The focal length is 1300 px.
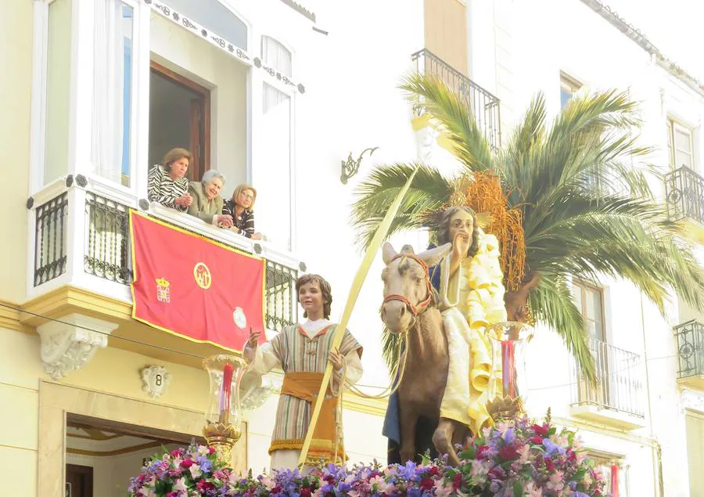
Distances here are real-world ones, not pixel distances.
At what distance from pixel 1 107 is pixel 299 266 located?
3.48 metres

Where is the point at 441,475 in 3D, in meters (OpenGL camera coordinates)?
(0.47, -1.18, -6.81)

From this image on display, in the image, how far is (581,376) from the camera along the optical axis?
18844mm

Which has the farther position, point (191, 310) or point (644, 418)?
point (644, 418)

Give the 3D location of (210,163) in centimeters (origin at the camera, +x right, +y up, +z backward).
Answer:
(-155, 93, -1427)

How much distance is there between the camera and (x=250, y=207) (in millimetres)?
12969

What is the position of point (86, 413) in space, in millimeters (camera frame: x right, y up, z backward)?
(-2396, -1489, -11766)

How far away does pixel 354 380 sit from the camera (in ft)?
25.7

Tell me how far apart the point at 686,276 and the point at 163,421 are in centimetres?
555

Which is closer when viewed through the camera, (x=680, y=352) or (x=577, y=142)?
(x=577, y=142)

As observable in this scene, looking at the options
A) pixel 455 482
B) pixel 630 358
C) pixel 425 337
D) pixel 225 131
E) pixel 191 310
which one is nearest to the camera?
pixel 455 482

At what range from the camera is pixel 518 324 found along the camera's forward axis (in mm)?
7531

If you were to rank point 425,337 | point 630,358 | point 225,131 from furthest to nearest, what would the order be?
point 630,358, point 225,131, point 425,337

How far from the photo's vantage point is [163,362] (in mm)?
12641

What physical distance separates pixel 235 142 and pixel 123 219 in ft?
8.85

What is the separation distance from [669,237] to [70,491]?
24.0ft

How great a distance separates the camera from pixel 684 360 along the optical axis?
21.4 meters

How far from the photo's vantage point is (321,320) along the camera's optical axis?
8.11 m

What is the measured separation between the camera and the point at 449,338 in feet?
26.2

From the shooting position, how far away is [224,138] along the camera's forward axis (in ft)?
46.8

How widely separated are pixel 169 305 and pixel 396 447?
4212 millimetres

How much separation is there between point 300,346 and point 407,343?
66 centimetres

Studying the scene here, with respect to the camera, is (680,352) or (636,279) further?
(680,352)
